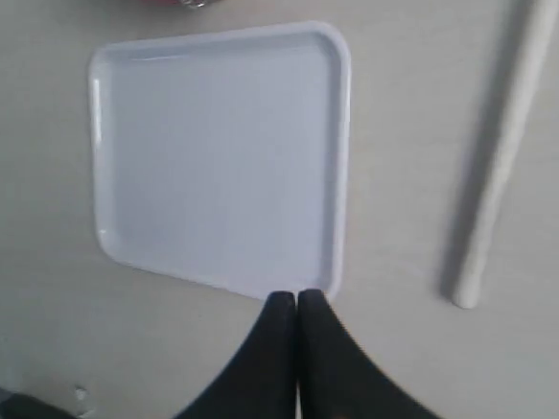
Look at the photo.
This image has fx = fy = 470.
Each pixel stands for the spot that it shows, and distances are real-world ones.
**Question:** How far do you reckon pixel column 448, row 41 is from pixel column 459, row 383? Round it. Spell it out.
**Answer:** twenty centimetres

**Question:** Find the real distance, not the image one, between pixel column 402, row 274 and pixel column 545, row 276. Round it. Spell it out.
**Answer:** eight centimetres

**Question:** What's the range from the camera to pixel column 161, row 401? Round it. Spell it out.
**Answer:** forty-six centimetres

**Question:** how far pixel column 97, row 153 from pixel column 161, row 401
Round it. Spell it out.
**Answer:** twenty-four centimetres

**Question:** For pixel column 35, row 409 and pixel column 97, row 153, which is farther from the camera?
**Answer:** pixel column 35, row 409

**Question:** Less than 14 centimetres between the lens and pixel column 402, row 274?
**Answer:** no

**Question:** depth of pixel column 459, row 383
Round it. Spell it out.
**Answer:** twenty-nine centimetres

